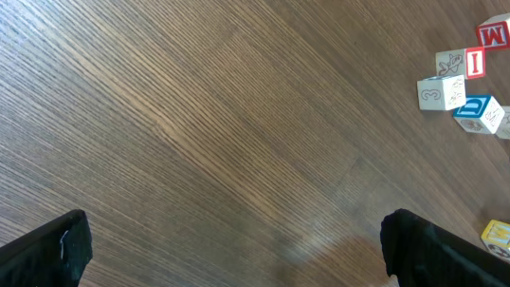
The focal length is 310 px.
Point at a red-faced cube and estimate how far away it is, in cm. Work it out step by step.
Pixel: (461, 62)
Edges: (459, 49), (462, 74)
Size in pixels = sqrt((462 - 459)^2 + (74 - 49)^2) = 25 px
Physical size ≈ 2.5 cm
Distance from the camera = focal length * physical size / size in pixels = 310 * 2.5 / 25 = 31.0 cm
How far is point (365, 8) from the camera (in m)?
0.287
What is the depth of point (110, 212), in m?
0.211
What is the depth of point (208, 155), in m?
0.235
